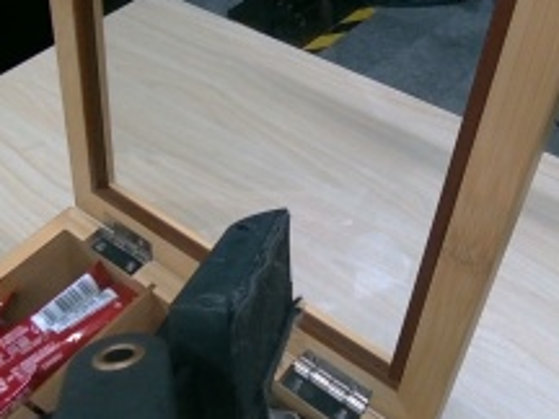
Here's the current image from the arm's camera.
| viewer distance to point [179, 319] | 74 millimetres |
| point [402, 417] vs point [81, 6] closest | Point [402, 417] |
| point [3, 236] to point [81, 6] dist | 224 millimetres |
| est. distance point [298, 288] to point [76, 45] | 150 millimetres |
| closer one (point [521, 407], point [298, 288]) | Point [298, 288] |
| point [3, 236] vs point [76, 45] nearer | Point [76, 45] |
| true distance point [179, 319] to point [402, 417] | 176 millimetres |
